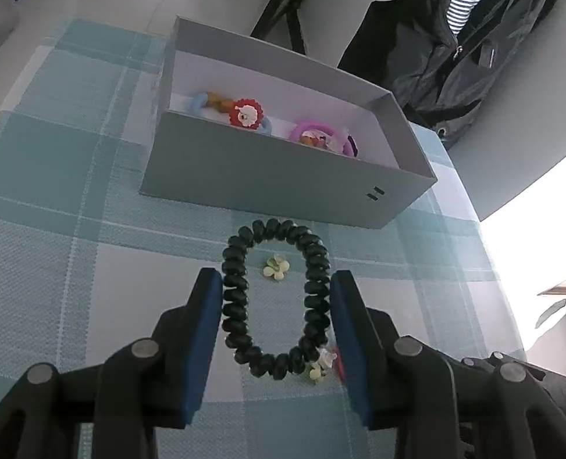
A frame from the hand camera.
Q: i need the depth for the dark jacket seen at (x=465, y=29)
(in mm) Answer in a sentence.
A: The dark jacket seen at (x=465, y=29) has a depth from the camera of 391 mm.
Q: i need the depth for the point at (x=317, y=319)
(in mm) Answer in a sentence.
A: The point at (x=317, y=319) has a depth from the camera of 121 mm.
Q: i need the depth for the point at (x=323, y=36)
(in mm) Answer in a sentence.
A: The point at (x=323, y=36) has a depth from the camera of 1100 mm.
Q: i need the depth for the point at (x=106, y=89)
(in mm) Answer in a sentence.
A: The point at (x=106, y=89) has a depth from the camera of 209 mm.
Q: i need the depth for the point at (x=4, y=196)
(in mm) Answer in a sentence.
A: The point at (x=4, y=196) has a depth from the camera of 141 mm.
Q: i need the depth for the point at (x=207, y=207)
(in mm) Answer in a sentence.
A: The point at (x=207, y=207) has a depth from the camera of 206 mm.
